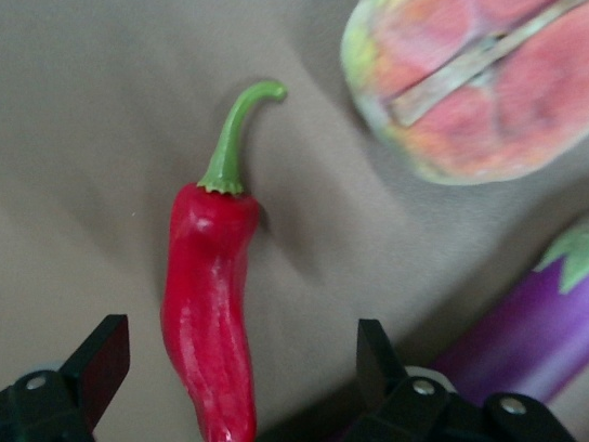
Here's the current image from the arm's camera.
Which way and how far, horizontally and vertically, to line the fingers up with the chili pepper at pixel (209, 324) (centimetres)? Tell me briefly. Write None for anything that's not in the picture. Approximately 1.3 centimeters to the left and 1.0 centimeters up.
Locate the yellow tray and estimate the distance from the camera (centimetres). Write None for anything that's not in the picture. None
